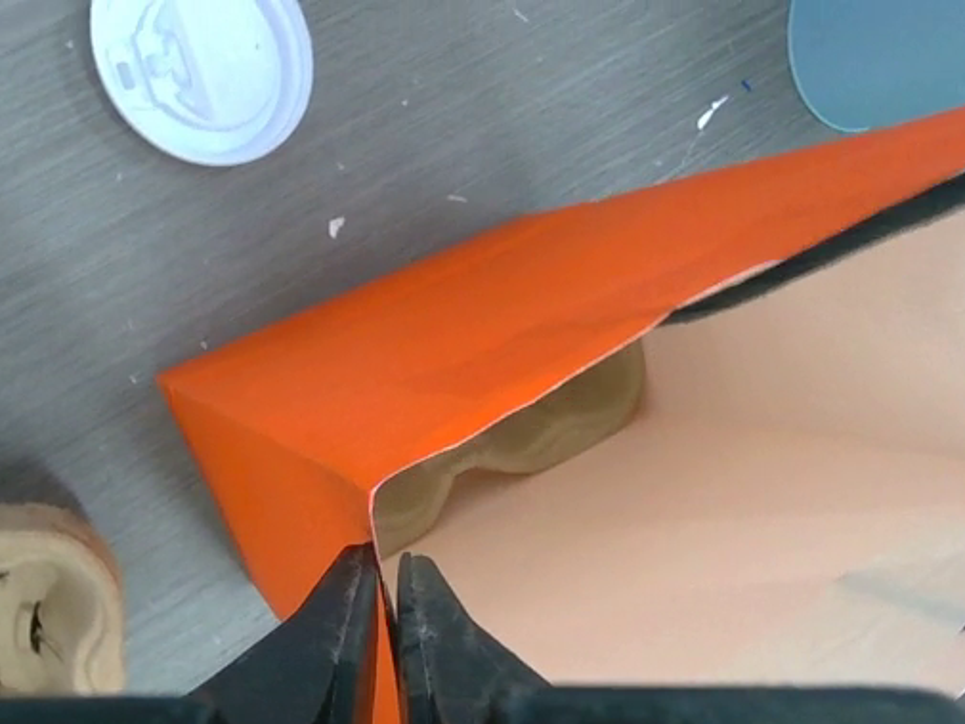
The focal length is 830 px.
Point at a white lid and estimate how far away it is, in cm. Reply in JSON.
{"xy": [203, 62], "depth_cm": 34.5}
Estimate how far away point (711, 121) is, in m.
0.461
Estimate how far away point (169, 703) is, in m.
0.035
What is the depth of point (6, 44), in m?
0.324
